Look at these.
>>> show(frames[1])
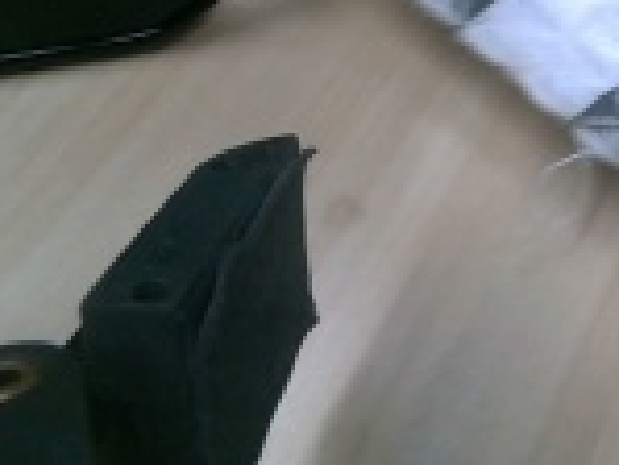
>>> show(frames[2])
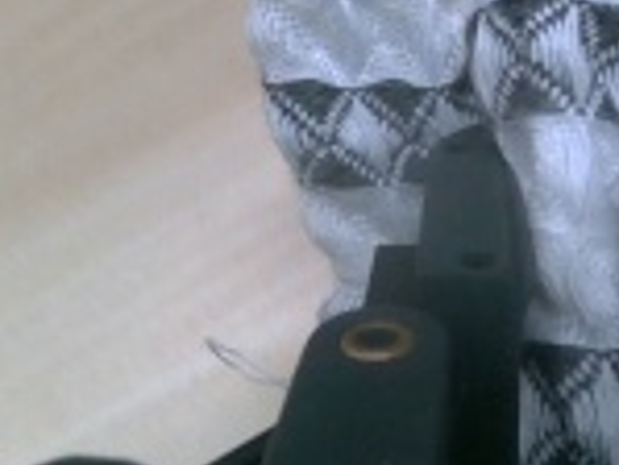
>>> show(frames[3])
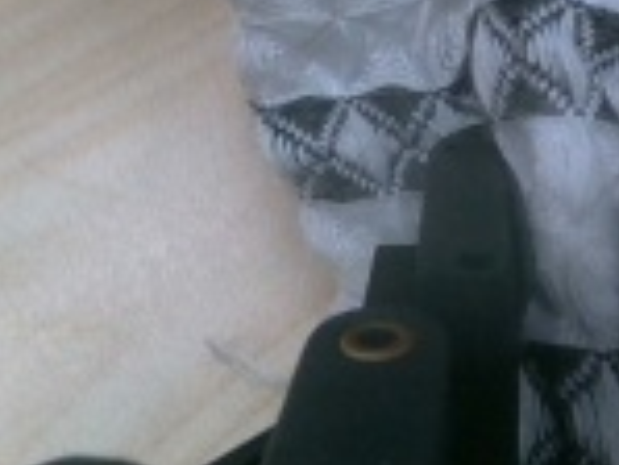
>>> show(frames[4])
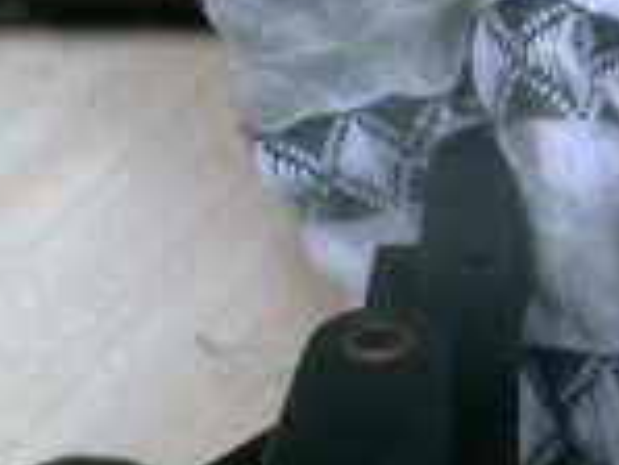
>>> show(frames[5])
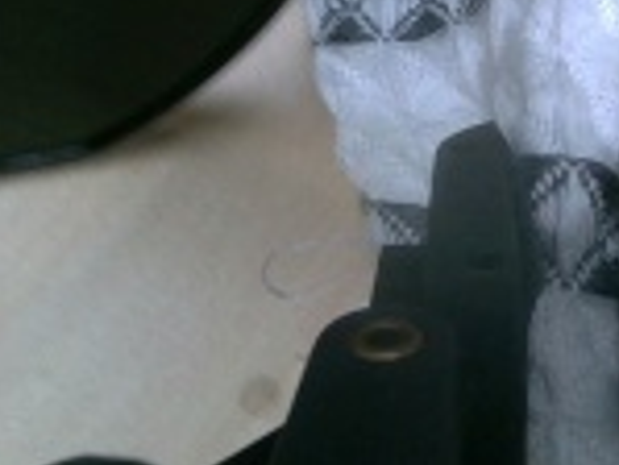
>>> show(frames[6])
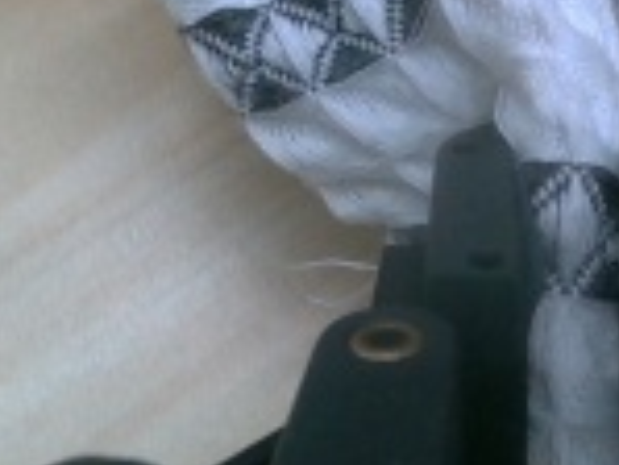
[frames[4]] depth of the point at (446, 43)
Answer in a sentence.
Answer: Looking through the camera, the point at (446, 43) is about 7.9 cm away.
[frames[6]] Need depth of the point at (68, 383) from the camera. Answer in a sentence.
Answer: The point at (68, 383) lies at roughly 13.9 cm from the camera.
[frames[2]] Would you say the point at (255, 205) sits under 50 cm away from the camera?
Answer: yes
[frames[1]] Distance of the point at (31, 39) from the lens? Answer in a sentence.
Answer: The point at (31, 39) lies at roughly 15.9 cm from the camera.
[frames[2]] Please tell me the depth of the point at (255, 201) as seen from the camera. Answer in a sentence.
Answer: The distance between the lens and the point at (255, 201) is 24.4 cm.
